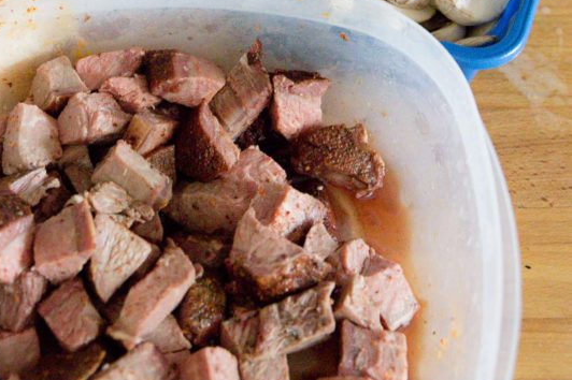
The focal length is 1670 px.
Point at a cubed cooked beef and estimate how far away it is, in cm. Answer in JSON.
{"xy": [340, 159], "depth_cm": 72.6}
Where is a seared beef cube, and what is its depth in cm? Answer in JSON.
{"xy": [271, 260], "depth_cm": 68.7}
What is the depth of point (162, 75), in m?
0.736
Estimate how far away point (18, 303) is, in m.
0.686
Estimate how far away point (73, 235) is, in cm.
69.0
